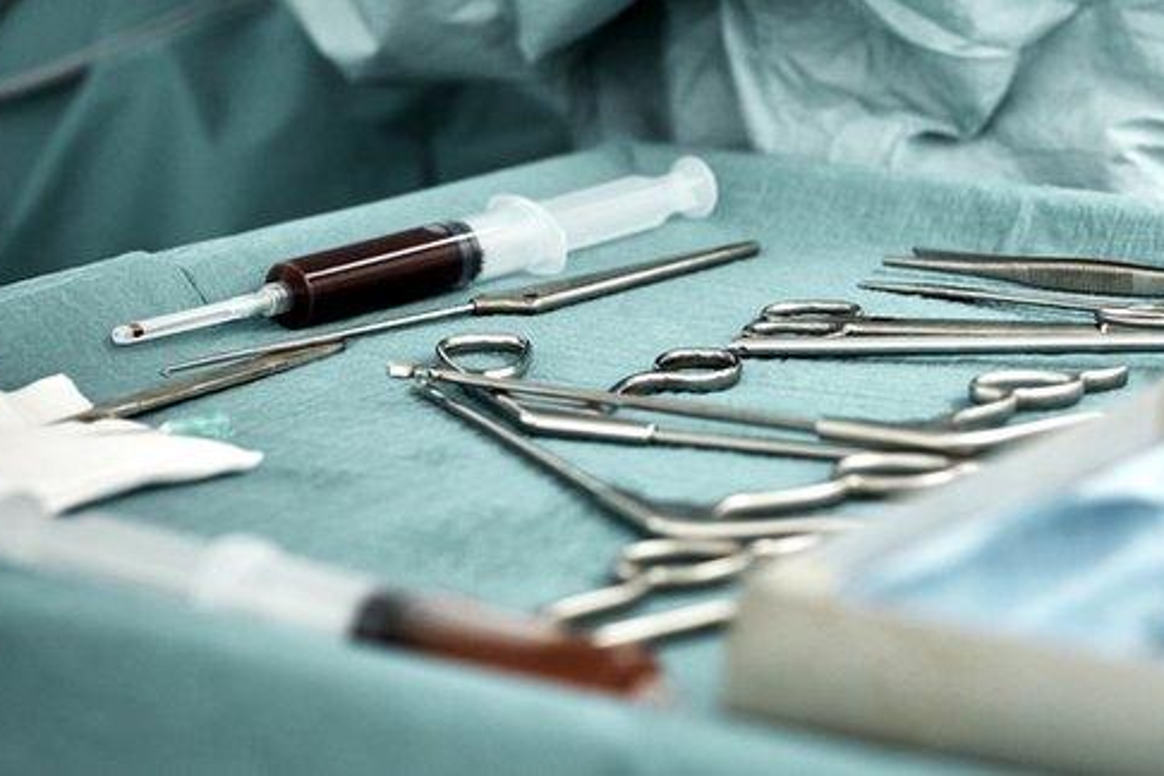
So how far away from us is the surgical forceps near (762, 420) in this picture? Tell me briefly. 925 millimeters from the camera.
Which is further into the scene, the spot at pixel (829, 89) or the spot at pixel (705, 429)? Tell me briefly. Probably the spot at pixel (829, 89).
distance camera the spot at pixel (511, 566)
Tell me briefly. Depth: 840 millimeters.
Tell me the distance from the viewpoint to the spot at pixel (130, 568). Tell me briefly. Roughly 778 millimeters.
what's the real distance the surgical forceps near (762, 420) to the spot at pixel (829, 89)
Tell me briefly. About 318 millimeters apart.
